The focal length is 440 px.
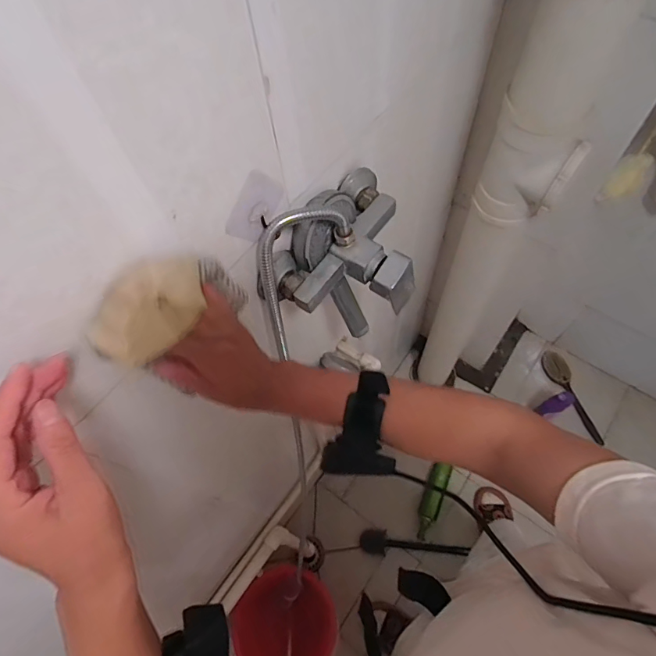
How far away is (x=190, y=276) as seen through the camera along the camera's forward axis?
1.045ft

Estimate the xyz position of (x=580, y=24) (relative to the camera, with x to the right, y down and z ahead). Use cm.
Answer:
(29.1, -34.9, 50.3)

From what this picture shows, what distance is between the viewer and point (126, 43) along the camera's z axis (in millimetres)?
234

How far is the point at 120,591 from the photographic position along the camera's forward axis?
0.272m

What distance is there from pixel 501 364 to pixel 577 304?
330mm

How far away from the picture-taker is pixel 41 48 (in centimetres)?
20.9

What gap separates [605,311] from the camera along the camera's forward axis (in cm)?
143.3

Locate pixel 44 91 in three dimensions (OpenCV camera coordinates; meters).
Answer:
(-0.142, -0.119, 0.219)

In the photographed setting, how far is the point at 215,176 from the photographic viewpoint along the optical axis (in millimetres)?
344

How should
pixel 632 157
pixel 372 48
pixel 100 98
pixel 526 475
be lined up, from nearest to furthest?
1. pixel 100 98
2. pixel 526 475
3. pixel 372 48
4. pixel 632 157

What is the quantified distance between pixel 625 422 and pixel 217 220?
5.496ft

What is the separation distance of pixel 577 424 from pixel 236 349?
61.86 inches

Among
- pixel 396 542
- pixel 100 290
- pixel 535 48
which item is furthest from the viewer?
pixel 396 542

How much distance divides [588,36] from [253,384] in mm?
554

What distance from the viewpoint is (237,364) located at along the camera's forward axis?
40.1 cm

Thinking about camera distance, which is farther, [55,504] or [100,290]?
[100,290]

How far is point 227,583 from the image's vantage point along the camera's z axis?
1.081 meters

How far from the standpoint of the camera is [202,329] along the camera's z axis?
1.237 ft

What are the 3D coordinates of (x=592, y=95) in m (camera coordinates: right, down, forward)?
(0.354, -0.311, 0.585)

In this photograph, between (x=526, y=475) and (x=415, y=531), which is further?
(x=415, y=531)

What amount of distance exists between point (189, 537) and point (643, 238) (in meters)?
1.274

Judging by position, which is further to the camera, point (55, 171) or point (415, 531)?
point (415, 531)

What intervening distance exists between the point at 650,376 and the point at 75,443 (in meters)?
1.826
